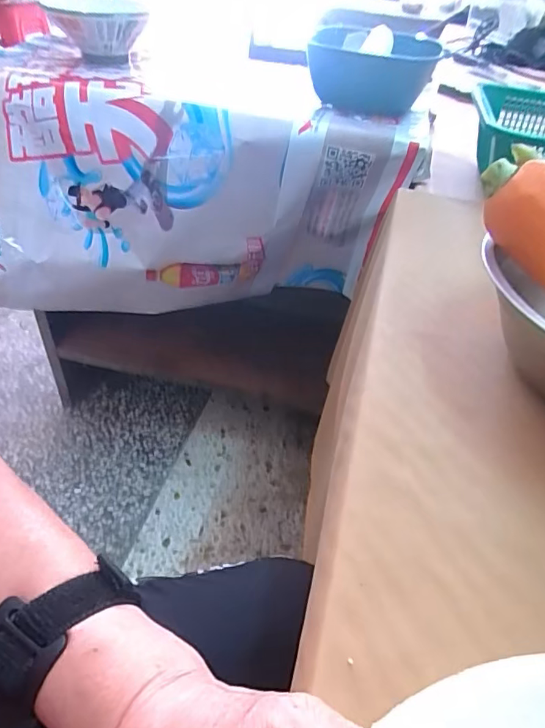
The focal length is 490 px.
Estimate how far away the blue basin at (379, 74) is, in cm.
80.1
